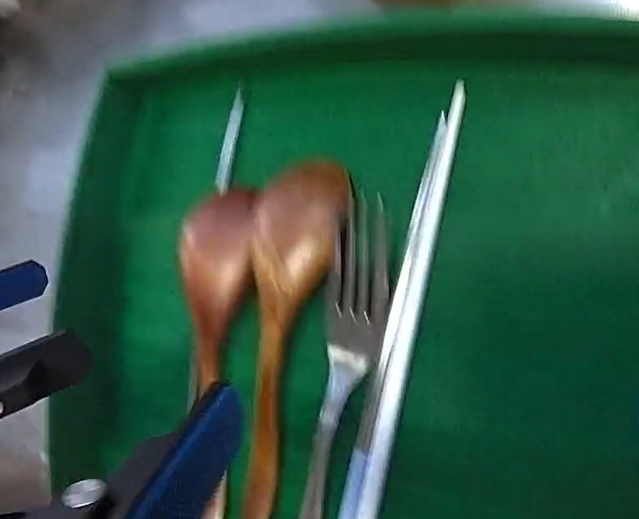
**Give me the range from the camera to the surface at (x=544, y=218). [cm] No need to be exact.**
16 cm.

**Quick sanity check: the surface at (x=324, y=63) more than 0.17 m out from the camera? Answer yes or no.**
Yes.

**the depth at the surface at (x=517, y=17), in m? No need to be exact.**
0.15 m.

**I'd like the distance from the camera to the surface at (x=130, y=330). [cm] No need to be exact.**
27 cm.

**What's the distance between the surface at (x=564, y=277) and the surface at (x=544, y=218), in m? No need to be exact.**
0.02 m.

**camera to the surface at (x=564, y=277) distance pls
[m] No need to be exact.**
0.16 m.

